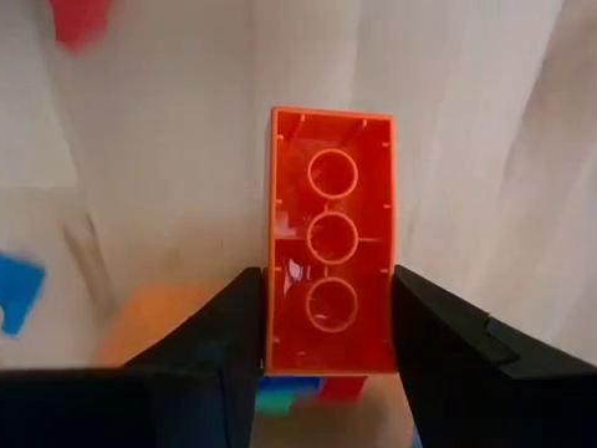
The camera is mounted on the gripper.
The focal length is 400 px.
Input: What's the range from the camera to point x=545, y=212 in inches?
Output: 10.0
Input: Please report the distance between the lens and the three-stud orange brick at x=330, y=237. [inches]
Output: 3.9
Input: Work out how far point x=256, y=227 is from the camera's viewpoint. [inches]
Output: 9.3
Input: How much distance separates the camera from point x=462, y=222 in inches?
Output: 9.9
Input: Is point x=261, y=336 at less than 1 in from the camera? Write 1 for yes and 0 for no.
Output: 0
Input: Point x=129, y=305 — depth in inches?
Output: 10.0
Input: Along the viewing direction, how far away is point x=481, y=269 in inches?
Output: 10.9
